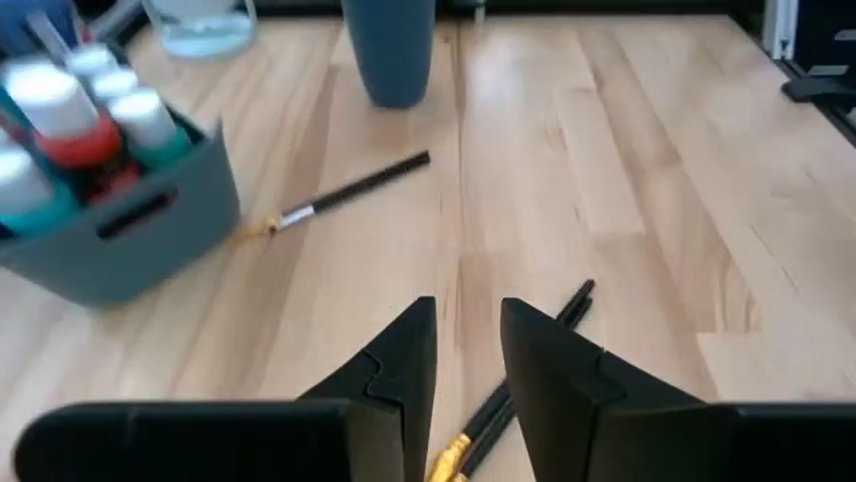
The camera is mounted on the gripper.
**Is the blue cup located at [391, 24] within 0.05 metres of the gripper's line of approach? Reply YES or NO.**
NO

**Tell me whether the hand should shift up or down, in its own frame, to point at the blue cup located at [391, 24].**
For pointing at the blue cup located at [391, 24], the required vertical shift in the gripper frame is up.

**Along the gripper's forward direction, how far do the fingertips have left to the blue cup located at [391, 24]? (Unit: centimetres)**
The forward distance from the fingertips along the gripper's axis to the blue cup located at [391, 24] is 28.3 centimetres.

